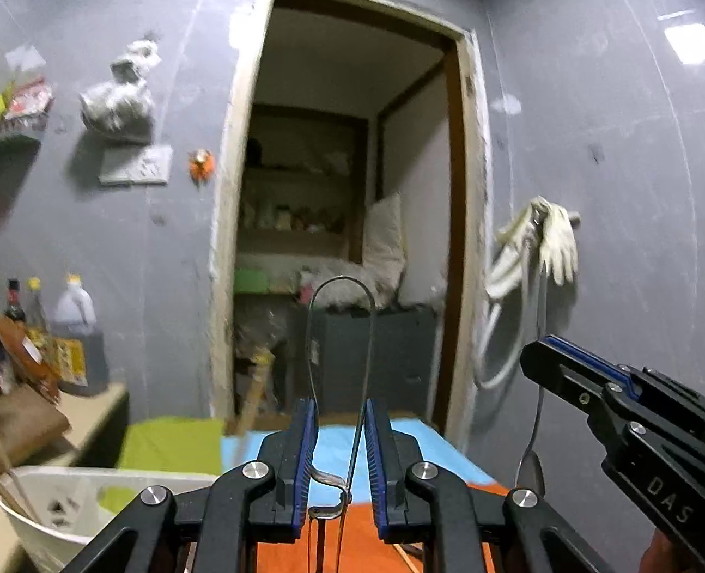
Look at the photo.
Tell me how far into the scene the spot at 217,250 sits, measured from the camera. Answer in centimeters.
Depth: 70.7cm.
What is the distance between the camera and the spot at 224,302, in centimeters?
It's roughly 72.4cm from the lens.
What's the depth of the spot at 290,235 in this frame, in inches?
That's 81.9in.
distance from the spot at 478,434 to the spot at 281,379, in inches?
Close to 42.7in.
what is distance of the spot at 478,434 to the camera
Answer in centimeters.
The spot at 478,434 sits about 98.4cm away.
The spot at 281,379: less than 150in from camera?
yes
